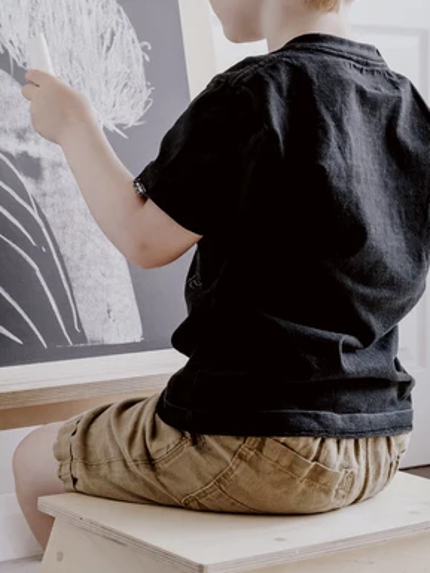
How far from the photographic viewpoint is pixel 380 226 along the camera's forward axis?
1166 millimetres

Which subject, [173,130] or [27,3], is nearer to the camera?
[173,130]

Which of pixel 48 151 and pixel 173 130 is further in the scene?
pixel 48 151

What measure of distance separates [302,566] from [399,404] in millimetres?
210

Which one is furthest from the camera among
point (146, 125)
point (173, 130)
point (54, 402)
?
point (146, 125)

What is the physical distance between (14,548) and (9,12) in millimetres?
951

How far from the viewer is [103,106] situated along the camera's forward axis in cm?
168

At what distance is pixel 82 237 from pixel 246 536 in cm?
64

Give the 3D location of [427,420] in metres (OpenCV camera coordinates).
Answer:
(0.46, 0.29, 2.67)

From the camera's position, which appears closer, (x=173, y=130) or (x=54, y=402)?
(x=173, y=130)

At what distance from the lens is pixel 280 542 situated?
3.55 feet

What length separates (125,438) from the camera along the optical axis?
121 centimetres

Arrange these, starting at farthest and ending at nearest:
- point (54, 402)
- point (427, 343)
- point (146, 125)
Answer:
point (427, 343) → point (146, 125) → point (54, 402)

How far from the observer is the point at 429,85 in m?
2.63

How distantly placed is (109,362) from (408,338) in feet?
3.95

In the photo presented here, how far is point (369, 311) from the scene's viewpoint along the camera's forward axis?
1.18 meters

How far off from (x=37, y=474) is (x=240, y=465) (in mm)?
667

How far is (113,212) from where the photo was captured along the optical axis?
1.20 m

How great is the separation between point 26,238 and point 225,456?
56 centimetres

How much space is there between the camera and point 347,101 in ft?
3.77

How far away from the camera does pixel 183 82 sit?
5.77ft

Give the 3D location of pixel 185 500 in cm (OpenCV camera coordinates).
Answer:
(-3, 21, 117)

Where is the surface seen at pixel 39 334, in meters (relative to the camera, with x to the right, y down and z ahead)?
(-0.23, 0.06, 1.56)
